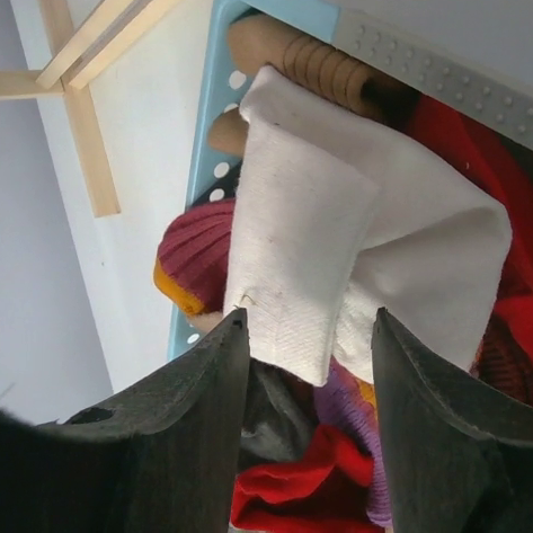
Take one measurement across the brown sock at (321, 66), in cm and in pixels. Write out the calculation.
True span ≈ 1.5 cm
Edge pixels: (310, 91), (331, 46)
Span in pixels = √((331 - 310)² + (91 - 46)²) = 50 px
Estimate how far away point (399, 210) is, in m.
0.146
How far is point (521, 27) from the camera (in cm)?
18.7
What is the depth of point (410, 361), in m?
0.100
